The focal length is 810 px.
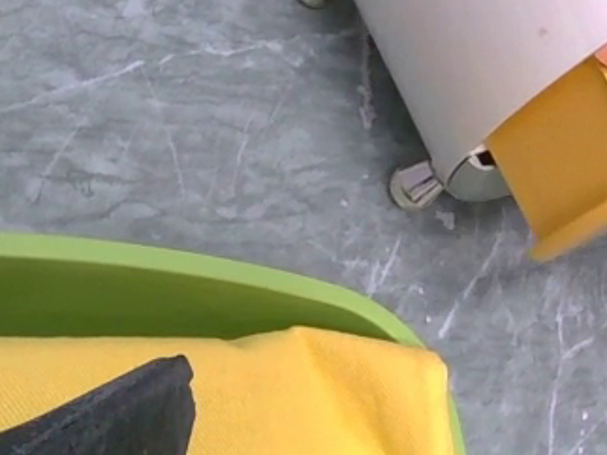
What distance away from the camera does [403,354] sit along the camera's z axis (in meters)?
0.291

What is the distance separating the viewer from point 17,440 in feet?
0.356

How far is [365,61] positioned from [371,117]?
0.036m

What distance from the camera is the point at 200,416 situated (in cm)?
26.9

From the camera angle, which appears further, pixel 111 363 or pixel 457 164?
pixel 457 164

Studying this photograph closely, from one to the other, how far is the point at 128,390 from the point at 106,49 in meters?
0.301

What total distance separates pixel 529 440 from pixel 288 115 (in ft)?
0.698

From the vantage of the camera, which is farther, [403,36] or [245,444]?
[403,36]

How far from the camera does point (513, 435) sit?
1.352 feet

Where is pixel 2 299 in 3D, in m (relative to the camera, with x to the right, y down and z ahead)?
(-0.093, 0.024, 0.278)

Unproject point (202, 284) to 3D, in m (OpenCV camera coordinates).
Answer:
(-0.033, 0.020, 0.291)

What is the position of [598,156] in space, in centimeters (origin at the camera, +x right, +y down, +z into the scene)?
(11.0, -2.7, 29.2)

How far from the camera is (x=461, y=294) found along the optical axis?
1.420 ft

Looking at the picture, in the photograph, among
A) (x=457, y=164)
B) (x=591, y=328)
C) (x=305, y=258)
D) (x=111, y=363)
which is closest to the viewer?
(x=111, y=363)

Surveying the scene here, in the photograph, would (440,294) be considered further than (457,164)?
Yes

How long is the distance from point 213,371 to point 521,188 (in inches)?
5.67

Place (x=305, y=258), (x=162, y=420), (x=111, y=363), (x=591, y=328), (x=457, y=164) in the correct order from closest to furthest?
(x=162, y=420) → (x=111, y=363) → (x=457, y=164) → (x=305, y=258) → (x=591, y=328)

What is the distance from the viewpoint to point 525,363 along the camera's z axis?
1.419ft

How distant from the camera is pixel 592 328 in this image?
462 millimetres

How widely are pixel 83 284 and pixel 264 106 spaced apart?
0.174 meters

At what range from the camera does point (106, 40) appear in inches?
15.96

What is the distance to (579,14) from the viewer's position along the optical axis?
0.278 metres

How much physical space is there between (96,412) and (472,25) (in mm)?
247
